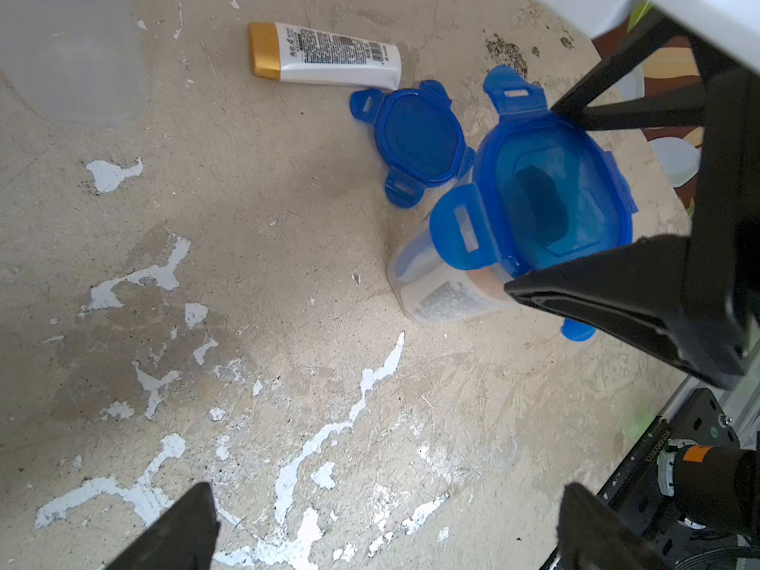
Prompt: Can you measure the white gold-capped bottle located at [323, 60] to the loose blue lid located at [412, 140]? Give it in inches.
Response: About 3.6 in

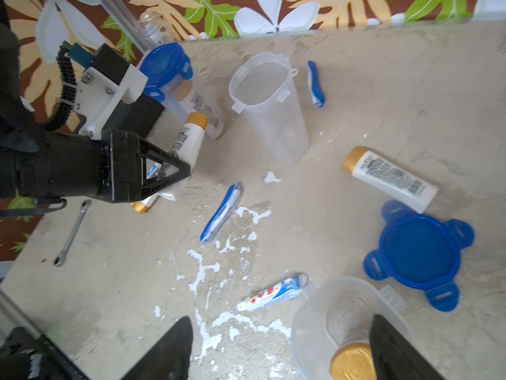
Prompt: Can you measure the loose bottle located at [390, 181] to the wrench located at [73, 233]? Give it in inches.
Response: About 24.9 in

